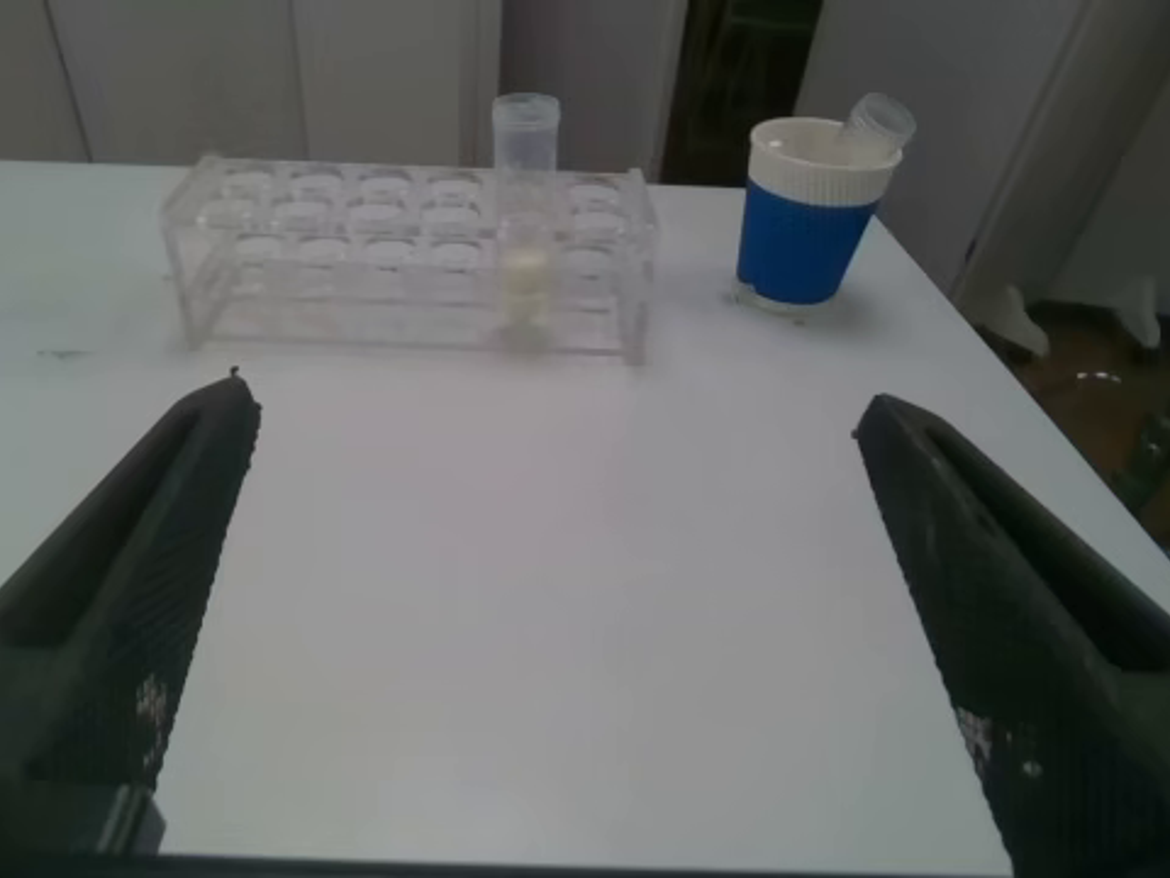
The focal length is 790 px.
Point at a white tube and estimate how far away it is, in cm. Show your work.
Location: (525, 230)
Edge pixels: (525, 93), (531, 349)
Apparent span = sqrt((531 - 525)^2 + (349 - 93)^2) = 256 px
Actual span: about 12.4 cm
Distance = focal length * actual span / apparent span = 790 * 12.4 / 256 = 38.3 cm
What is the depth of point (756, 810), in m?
0.235
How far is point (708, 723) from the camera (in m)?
0.257
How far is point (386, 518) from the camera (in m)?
0.324
